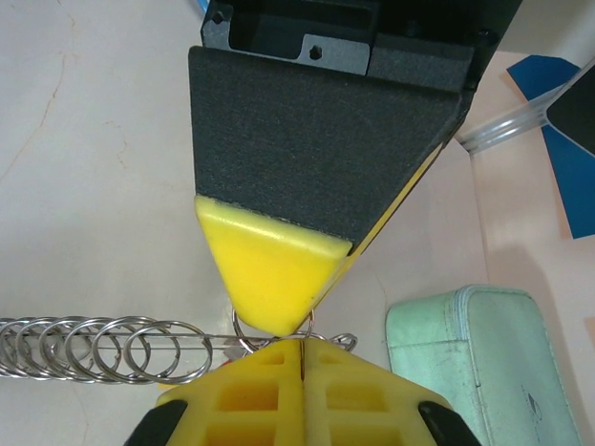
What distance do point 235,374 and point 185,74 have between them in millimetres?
310

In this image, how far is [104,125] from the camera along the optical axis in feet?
0.854

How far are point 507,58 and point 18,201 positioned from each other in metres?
0.743

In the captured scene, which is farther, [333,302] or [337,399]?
[333,302]

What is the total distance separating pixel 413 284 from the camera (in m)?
0.469

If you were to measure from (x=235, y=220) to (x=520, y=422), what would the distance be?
1.301 feet

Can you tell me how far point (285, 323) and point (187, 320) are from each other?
186 millimetres

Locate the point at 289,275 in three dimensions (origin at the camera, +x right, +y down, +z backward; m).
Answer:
(-0.002, 0.011, -0.078)

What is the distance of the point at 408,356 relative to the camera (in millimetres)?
371

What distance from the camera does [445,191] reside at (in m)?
0.636

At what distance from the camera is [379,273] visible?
428 mm

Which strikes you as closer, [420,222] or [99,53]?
[99,53]

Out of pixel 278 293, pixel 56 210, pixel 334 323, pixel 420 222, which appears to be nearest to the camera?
pixel 278 293

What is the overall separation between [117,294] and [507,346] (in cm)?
37.1

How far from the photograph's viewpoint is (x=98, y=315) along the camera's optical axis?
220 mm

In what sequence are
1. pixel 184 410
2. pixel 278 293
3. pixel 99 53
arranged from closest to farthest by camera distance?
pixel 184 410 → pixel 278 293 → pixel 99 53

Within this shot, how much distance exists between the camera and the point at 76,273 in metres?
0.220

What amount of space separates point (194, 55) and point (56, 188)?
0.194 m

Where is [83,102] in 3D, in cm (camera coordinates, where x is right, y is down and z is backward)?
(-14.7, -8.3, -25.5)

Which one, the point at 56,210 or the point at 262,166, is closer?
the point at 262,166

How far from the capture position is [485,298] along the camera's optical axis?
383 millimetres

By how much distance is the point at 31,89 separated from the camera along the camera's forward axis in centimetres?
23.6

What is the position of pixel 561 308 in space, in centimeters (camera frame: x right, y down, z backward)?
(41.0, 13.4, -57.7)
